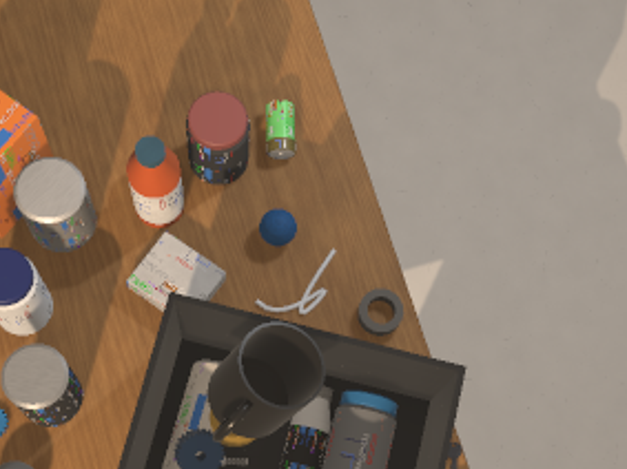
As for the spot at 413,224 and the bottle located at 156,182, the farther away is the spot at 413,224.
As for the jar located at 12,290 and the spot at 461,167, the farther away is the spot at 461,167.
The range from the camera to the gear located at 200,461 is 1.15 m.
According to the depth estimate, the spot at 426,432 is 1.24 m from the camera.
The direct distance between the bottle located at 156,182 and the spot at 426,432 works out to 0.39 m.
